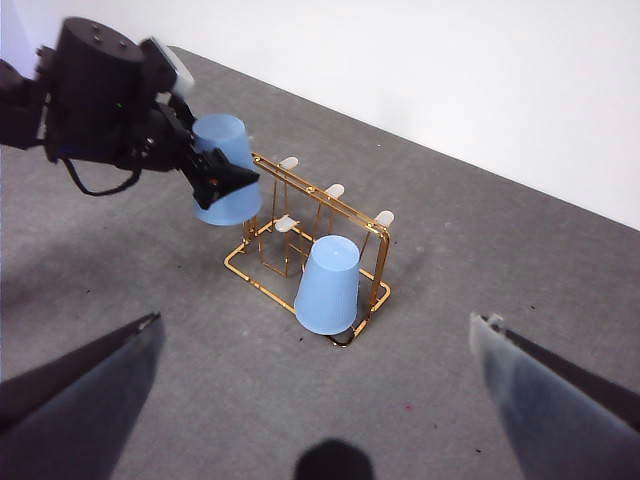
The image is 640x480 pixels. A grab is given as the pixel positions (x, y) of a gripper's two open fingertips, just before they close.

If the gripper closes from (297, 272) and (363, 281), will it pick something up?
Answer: Yes

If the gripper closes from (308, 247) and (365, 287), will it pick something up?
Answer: Yes

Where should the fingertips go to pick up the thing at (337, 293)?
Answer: [[295, 270], [365, 281]]

